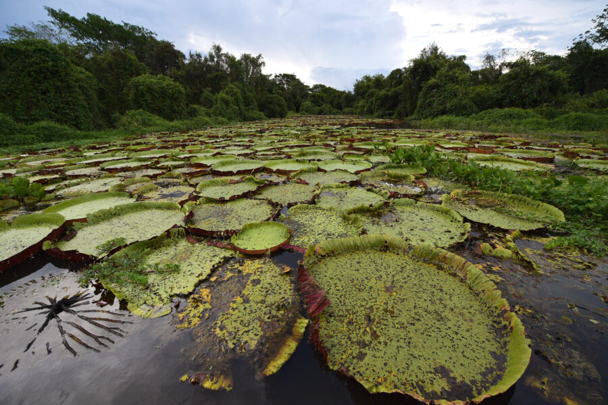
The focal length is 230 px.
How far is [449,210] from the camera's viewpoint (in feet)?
8.80

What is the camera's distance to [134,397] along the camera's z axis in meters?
1.12

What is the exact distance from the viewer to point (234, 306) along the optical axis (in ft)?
5.19

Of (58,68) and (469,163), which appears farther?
(58,68)

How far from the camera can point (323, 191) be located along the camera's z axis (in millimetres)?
3764

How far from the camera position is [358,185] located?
4.14m

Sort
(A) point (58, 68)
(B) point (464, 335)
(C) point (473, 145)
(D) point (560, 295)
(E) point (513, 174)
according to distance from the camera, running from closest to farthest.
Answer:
(B) point (464, 335) → (D) point (560, 295) → (E) point (513, 174) → (C) point (473, 145) → (A) point (58, 68)

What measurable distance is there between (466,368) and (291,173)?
12.9 ft

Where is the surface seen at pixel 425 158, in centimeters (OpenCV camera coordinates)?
(246, -88, 470)

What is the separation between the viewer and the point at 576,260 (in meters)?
1.96

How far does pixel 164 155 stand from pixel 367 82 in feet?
147

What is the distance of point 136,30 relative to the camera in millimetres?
25359

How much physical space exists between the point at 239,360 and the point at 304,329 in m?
0.39

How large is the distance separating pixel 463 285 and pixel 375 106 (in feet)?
110

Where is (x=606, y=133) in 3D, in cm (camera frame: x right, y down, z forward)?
(1260, -288, 964)

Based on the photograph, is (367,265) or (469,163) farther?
(469,163)

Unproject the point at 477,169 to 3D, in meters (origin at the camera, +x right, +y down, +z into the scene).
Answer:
(2.76, -0.53, 3.68)

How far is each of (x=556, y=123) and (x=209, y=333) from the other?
695 inches

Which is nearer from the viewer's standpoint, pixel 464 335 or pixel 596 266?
pixel 464 335

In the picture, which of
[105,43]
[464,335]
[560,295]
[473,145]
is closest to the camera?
[464,335]

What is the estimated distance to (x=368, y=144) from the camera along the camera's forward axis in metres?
8.26

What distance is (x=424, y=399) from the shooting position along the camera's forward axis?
102 cm

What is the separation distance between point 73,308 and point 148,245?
691mm
